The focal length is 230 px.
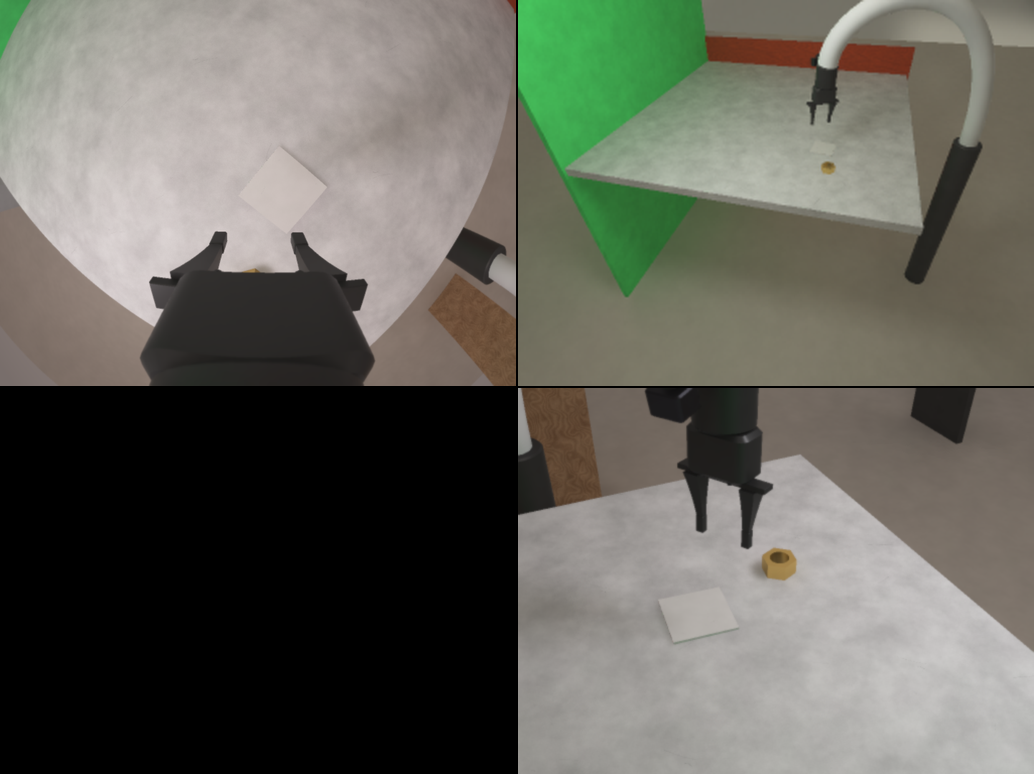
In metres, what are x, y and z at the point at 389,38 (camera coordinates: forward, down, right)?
(0.226, -0.215, 0.183)

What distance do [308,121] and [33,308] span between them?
2.86 metres

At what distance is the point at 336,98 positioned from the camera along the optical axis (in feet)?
0.81

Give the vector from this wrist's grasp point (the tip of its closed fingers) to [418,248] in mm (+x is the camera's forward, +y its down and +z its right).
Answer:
(111, 50, 242)

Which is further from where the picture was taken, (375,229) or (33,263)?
(33,263)

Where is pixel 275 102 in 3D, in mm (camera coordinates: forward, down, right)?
(250, -107, 21)

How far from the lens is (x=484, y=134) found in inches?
9.43

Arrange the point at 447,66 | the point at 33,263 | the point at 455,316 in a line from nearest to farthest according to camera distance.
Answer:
1. the point at 447,66
2. the point at 455,316
3. the point at 33,263

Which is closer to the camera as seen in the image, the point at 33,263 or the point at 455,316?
the point at 455,316

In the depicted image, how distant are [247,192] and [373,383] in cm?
210.2

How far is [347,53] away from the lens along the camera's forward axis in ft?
0.77

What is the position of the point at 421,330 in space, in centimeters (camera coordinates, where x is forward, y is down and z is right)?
(112.4, 100.4, 119.2)

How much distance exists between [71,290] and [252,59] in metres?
1.85

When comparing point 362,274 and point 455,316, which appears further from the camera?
point 455,316

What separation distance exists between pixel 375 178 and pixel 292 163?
0.11 meters

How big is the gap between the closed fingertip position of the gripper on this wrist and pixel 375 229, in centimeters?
19.2

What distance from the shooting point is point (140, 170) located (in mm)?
268

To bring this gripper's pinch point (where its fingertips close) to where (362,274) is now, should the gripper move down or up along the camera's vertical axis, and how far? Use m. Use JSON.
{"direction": "down", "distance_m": 0.083}

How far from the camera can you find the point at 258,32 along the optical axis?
234mm

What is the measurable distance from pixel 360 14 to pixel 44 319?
292.9 centimetres

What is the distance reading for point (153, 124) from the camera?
258 mm

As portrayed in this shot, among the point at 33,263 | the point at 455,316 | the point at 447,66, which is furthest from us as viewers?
the point at 33,263

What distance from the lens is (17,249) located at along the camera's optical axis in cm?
113.6

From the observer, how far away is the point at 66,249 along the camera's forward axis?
298 mm

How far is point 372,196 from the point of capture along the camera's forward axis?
265mm

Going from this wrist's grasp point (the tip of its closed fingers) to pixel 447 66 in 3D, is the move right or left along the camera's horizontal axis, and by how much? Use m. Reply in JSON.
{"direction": "right", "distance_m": 0.296}

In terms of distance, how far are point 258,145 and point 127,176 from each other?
18.0 cm
